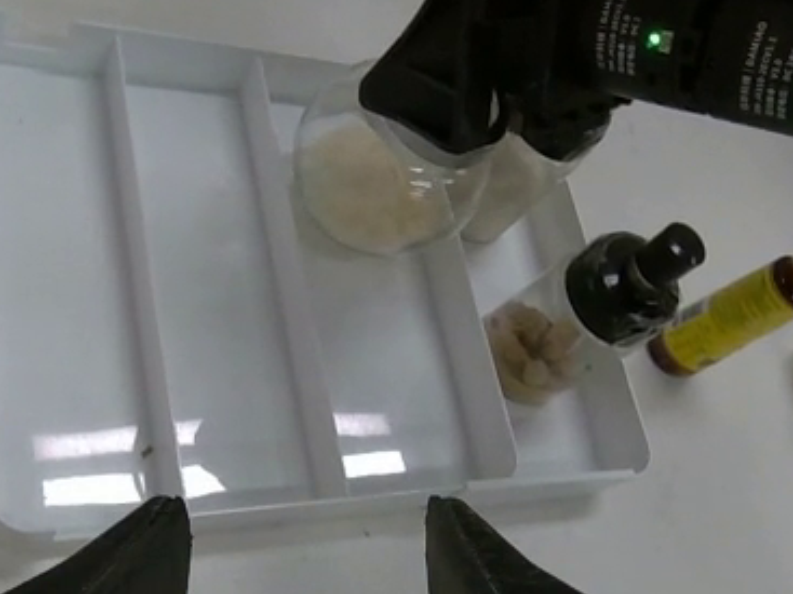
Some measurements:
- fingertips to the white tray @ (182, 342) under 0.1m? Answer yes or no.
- no
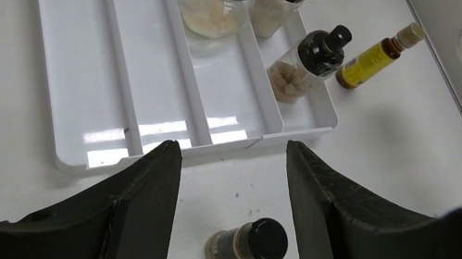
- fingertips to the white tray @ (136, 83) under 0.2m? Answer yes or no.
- no
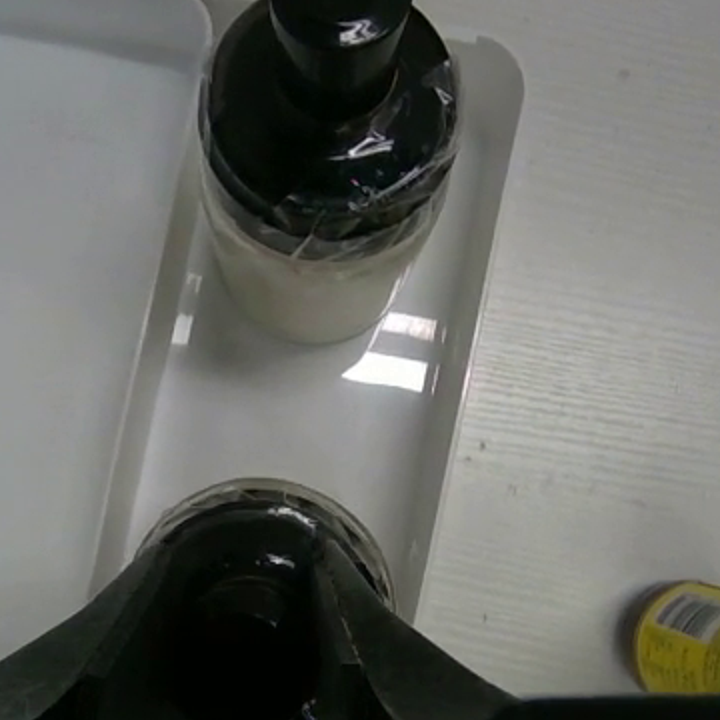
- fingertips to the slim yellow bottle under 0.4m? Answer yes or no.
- yes
